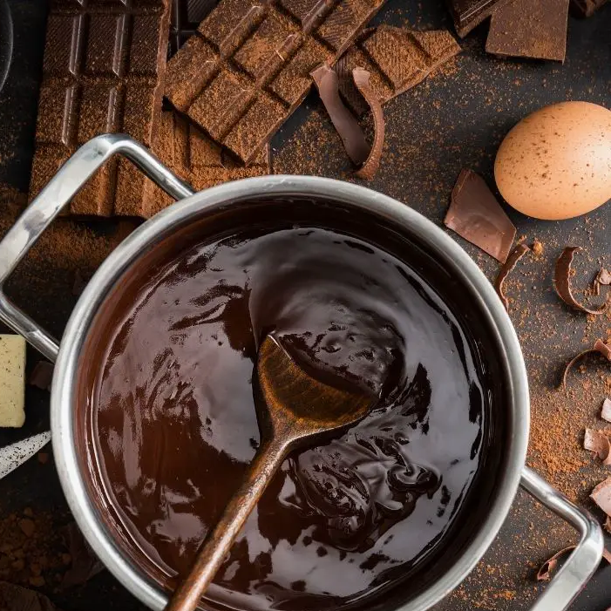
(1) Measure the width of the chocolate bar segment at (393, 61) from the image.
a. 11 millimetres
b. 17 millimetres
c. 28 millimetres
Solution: c
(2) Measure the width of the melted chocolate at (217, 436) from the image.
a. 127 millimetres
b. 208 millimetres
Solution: a
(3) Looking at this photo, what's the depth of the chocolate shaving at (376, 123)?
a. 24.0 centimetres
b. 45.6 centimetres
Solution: b
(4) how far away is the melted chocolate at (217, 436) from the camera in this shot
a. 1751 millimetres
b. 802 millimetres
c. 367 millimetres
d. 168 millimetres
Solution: c
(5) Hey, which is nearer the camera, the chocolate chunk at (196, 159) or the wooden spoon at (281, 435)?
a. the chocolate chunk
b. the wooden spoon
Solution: b
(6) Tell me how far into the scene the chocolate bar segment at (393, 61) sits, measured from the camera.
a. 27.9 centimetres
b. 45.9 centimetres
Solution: b
